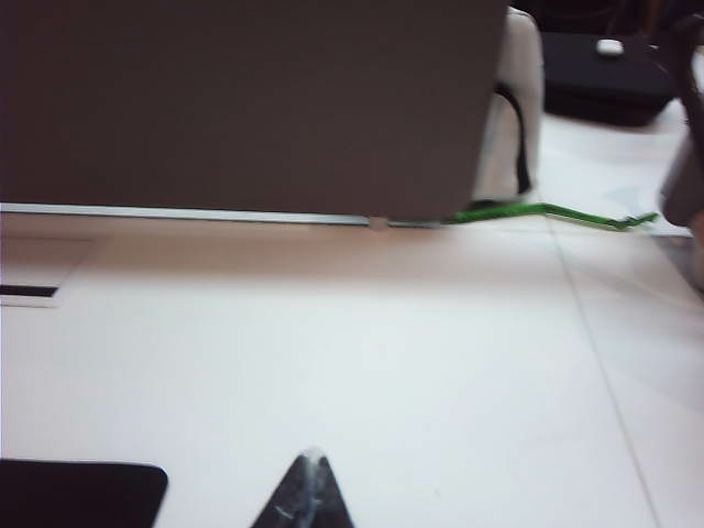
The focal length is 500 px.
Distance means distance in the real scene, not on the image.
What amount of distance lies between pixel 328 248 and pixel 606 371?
301mm

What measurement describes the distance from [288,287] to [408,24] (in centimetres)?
27.0

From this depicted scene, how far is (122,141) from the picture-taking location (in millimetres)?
530

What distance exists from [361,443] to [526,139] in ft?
1.31

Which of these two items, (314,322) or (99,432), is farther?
(314,322)

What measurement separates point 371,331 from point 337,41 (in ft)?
0.87

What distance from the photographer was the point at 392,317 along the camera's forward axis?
481mm

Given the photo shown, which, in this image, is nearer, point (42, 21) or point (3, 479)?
point (3, 479)

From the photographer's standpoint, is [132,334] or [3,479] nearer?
[3,479]

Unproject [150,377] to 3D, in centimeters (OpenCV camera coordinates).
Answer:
(-17.7, 9.8, 42.7)

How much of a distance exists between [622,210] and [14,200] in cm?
73.3

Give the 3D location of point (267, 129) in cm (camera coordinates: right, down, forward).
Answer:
(-9.2, -13.5, 50.9)

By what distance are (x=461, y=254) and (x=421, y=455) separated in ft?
0.81

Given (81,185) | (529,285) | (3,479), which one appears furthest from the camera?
(81,185)

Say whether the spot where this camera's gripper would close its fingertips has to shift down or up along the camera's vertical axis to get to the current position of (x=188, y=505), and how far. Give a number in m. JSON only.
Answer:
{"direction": "down", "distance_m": 0.129}

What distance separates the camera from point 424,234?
1.910 feet

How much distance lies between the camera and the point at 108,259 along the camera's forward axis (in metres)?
0.55

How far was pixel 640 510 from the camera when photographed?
34.1cm

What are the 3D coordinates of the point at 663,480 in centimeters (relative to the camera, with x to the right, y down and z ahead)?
(21.8, 15.6, 35.8)

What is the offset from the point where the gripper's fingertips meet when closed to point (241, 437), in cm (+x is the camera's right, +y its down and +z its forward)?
(-8.1, 9.7, 28.9)

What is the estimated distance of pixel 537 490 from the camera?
353 millimetres

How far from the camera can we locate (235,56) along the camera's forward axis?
46.2 centimetres

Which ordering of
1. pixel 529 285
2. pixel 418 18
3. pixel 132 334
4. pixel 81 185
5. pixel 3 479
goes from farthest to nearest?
pixel 81 185
pixel 529 285
pixel 132 334
pixel 418 18
pixel 3 479

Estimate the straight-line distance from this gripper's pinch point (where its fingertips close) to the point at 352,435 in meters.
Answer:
0.30

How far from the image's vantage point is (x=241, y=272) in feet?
1.75

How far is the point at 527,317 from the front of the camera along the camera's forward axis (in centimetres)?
48.2

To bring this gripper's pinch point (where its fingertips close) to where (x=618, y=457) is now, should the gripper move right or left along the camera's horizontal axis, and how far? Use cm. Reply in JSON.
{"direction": "right", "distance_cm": 20.1}
